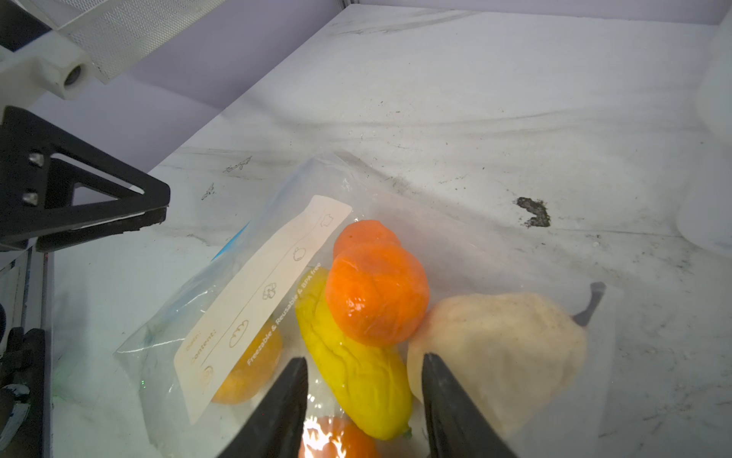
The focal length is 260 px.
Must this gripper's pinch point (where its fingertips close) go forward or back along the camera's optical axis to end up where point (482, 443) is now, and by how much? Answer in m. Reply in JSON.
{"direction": "back", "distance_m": 0.037}

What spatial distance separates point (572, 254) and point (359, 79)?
35.0 cm

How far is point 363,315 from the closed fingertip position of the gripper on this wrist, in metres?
0.03

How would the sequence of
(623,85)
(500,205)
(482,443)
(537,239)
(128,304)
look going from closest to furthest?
(482,443)
(537,239)
(500,205)
(623,85)
(128,304)

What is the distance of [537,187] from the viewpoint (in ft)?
0.74

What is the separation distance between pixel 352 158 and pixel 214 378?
24.1 centimetres

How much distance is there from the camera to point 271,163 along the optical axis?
36.0cm

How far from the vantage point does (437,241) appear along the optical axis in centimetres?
22.8

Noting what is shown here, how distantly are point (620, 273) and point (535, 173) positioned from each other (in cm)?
9.6

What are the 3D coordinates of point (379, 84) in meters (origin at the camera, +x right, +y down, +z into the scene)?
(0.027, -0.188, 0.379)

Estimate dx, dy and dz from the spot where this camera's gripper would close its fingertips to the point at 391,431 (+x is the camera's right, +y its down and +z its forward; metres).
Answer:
(0.016, 0.046, 0.031)

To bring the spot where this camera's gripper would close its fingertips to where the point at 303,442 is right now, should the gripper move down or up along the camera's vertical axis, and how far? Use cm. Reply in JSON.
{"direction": "down", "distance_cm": 5.7}

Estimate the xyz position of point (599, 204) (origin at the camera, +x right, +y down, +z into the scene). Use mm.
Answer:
(189, -13, 204)

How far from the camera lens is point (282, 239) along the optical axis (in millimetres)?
194

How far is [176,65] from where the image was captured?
0.45 metres

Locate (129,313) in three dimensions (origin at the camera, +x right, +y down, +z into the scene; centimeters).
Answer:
(-26.6, 9.9, 29.4)

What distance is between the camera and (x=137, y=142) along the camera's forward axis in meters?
0.46

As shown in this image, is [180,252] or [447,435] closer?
[447,435]

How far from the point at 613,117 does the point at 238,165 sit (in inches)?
17.31

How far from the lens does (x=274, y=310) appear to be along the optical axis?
0.16 metres

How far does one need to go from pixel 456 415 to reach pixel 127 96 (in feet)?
1.97

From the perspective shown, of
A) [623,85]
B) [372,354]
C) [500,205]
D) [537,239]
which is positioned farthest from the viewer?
[623,85]

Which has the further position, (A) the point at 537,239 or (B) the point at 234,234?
(B) the point at 234,234

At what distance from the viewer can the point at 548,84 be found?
282 millimetres

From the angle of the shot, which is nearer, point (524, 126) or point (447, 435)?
point (447, 435)

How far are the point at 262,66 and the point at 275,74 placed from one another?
6.2 centimetres

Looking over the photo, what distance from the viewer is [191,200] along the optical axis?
37.3cm
